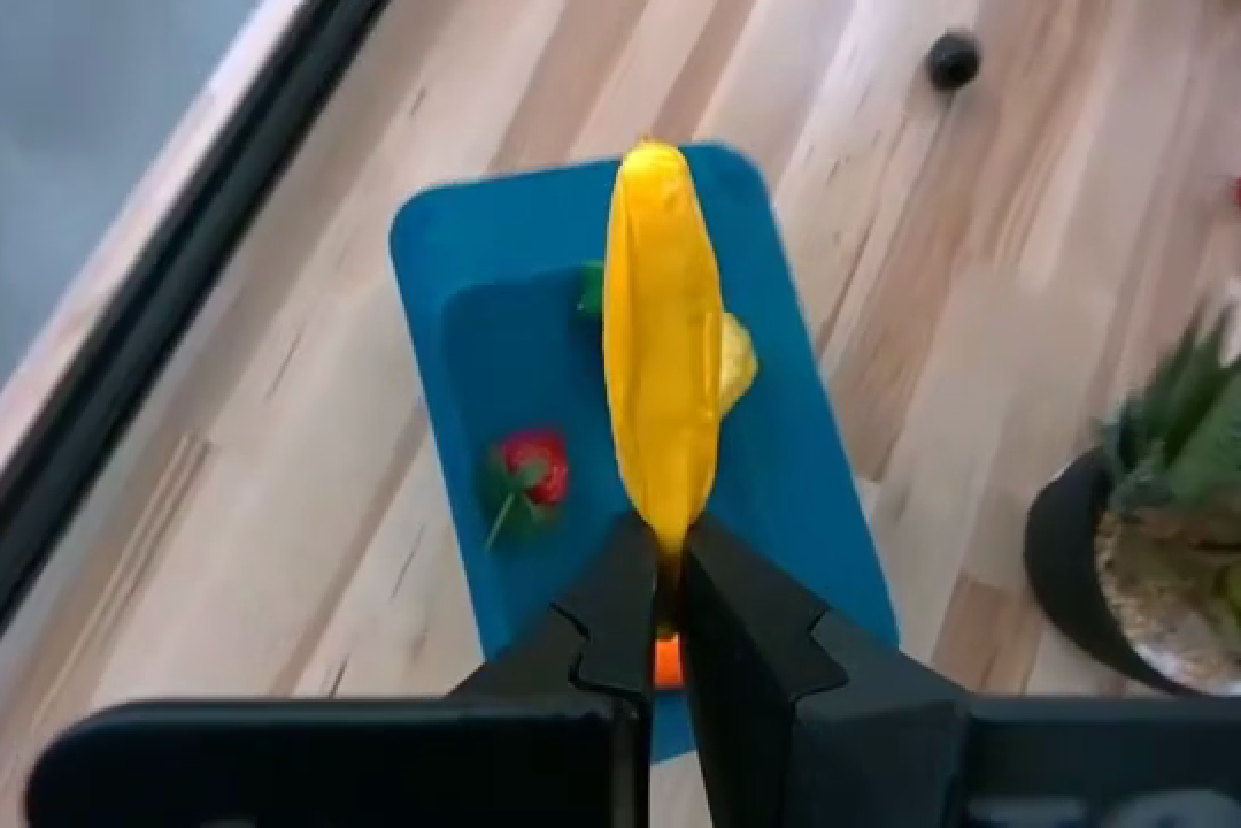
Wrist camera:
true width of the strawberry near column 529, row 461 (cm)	2.8
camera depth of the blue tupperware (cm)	27.3
